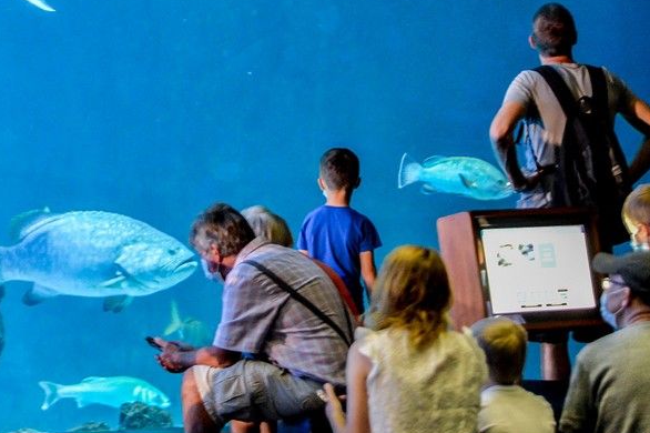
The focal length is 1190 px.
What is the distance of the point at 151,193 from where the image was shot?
31.2 metres

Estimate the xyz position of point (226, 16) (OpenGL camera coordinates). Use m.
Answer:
(-2.59, 5.29, -31.41)

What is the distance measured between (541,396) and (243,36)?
103ft

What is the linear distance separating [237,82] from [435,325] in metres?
28.4

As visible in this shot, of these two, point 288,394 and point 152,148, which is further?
point 152,148

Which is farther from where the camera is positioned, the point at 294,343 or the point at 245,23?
the point at 245,23

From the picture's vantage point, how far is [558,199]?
13.9 ft

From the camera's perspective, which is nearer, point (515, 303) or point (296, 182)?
point (515, 303)

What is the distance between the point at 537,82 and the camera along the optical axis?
13.9 ft

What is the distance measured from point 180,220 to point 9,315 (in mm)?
6177

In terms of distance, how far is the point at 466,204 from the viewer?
937 inches

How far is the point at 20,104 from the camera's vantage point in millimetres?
35893

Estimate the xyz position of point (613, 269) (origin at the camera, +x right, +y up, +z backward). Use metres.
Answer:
(0.80, -0.15, -3.29)

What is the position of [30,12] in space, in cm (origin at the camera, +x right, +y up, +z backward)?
(-717, 496, -2897)

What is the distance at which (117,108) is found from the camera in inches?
1428

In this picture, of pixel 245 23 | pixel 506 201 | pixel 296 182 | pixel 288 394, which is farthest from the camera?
pixel 245 23

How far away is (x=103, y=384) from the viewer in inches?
495

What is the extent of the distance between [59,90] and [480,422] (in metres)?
35.1

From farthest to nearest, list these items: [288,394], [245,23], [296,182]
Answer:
1. [245,23]
2. [296,182]
3. [288,394]

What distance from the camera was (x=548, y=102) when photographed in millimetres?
4228

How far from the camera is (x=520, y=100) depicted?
4.22 metres

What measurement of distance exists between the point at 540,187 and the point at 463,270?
576mm

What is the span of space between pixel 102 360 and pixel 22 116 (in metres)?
12.3
